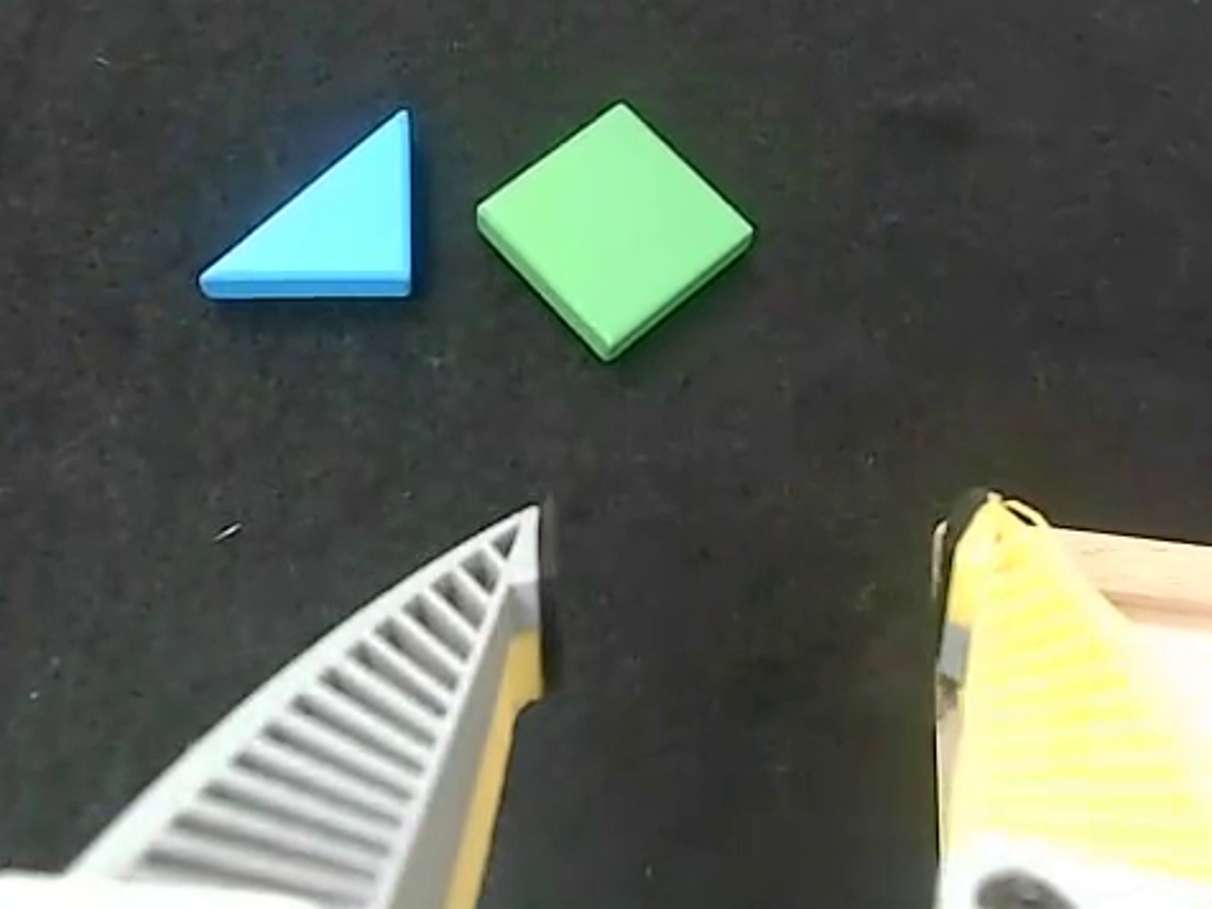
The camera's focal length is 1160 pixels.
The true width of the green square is 4 centimeters.
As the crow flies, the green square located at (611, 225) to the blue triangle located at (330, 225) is 5 centimeters.
